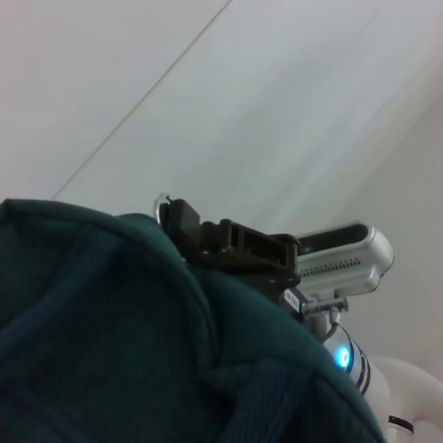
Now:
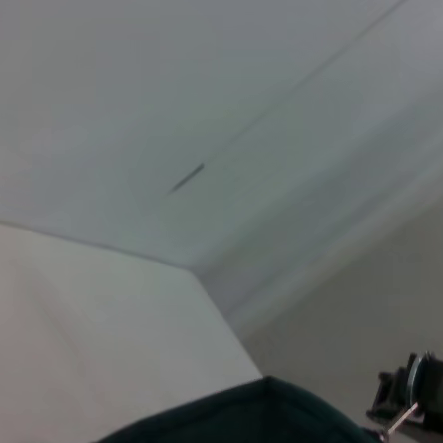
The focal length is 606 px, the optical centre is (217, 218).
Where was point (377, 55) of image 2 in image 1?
[195, 88]
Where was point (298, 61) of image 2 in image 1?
[122, 90]
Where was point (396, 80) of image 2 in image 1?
[221, 114]
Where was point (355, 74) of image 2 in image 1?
[180, 106]
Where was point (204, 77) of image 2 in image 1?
[35, 102]
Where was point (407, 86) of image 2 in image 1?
[233, 121]
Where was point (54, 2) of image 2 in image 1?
out of view
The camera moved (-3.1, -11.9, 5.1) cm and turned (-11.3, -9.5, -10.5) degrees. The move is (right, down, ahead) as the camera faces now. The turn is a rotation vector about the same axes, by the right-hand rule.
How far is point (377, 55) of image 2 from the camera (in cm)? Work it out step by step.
Match in image 1: (195, 88)
Lens distortion: small
With the camera's turn undone = (195, 88) rotated by (11.3, 9.5, 10.5) degrees = (335, -39)
Parallax in y = -39 - 55 = -94 px
Pixels from centre = -39 - 218 = -257 px
Depth = (focal length * move down - pixels from centre * move ahead) / parallax = (606 * (-11.9) - (-257) * 5.1) / (-94) = (-7211.4 - (-1310.7)) / (-94) = -5900.7 / (-94) = 62.8 cm
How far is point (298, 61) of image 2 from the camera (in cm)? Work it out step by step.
Match in image 1: (122, 90)
Lens distortion: small
With the camera's turn undone = (122, 90) rotated by (11.3, 9.5, 10.5) degrees = (258, -47)
Parallax in y = -47 - 61 = -108 px
Pixels from centre = -47 - 218 = -265 px
Depth = (focal length * move down - pixels from centre * move ahead) / parallax = (606 * (-11.9) - (-265) * 5.1) / (-108) = (-7211.4 - (-1351.5)) / (-108) = -5859.9 / (-108) = 54.3 cm
